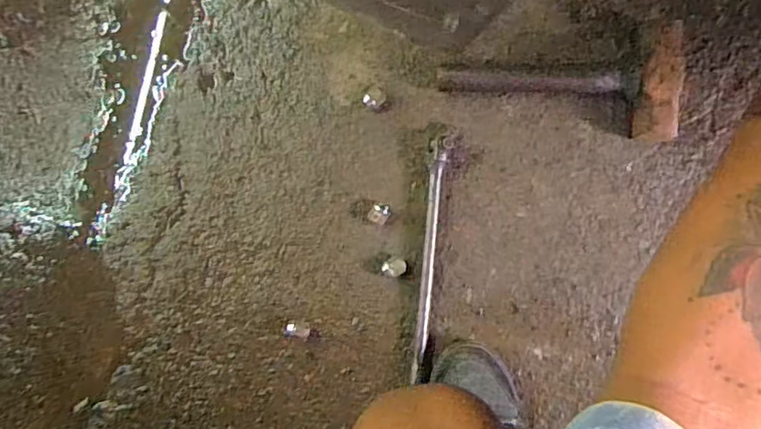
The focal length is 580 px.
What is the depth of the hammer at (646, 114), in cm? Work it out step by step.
Edges: (442, 87), (684, 34)
Real span across the line of sight: about 27.2 cm
Span in the image = sqrt((684 - 442)^2 + (87 - 34)^2) = 248 px
Depth = focal length * real span / span in the image = 580 * 27.2 / 248 = 63.6 cm
